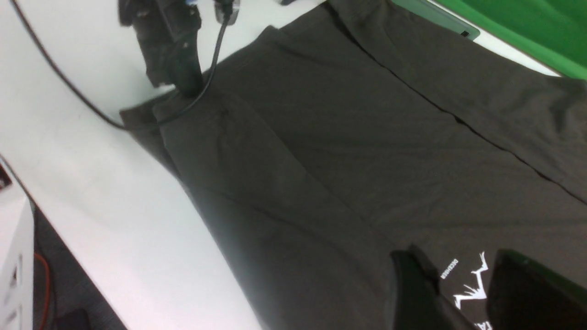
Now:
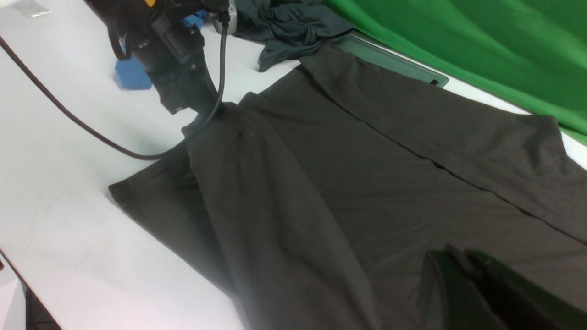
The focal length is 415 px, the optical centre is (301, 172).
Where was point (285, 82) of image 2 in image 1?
[308, 18]
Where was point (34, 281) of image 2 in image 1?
[41, 201]
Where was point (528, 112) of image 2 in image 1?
[558, 74]
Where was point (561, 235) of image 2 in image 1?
[576, 202]
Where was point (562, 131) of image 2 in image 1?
out of view
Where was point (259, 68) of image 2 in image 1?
[282, 1]
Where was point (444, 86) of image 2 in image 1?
[474, 39]
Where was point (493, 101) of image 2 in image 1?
[524, 60]
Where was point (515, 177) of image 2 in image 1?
[537, 139]
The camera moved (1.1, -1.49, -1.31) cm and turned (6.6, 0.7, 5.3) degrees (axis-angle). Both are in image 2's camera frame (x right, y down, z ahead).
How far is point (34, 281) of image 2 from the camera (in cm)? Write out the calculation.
Same point in image 1: (41, 201)
Lens distortion: small
With the camera's turn undone = (41, 201) rotated by (-6.6, -0.7, -5.3) degrees = (35, 275)
Disparity in y = 275 - 281 = -6 px, too small to triangulate
Estimated depth ~ 49.3 cm
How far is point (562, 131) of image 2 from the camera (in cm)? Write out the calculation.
Same point in image 1: out of view, so can't triangulate
Estimated depth ~ 66.0 cm
